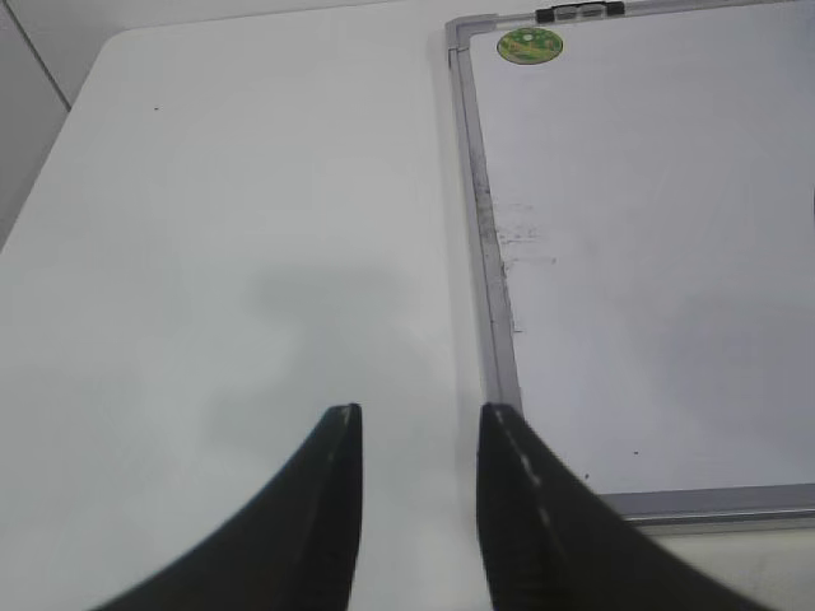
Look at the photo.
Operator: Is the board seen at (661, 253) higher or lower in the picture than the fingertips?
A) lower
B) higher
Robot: B
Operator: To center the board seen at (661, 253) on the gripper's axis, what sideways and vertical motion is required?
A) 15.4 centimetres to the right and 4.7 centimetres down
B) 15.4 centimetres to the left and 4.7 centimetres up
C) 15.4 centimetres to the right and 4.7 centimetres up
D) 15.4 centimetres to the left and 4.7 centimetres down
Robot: A
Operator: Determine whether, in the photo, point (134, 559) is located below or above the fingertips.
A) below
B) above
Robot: A
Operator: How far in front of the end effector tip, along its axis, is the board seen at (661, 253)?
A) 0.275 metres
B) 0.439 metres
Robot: A
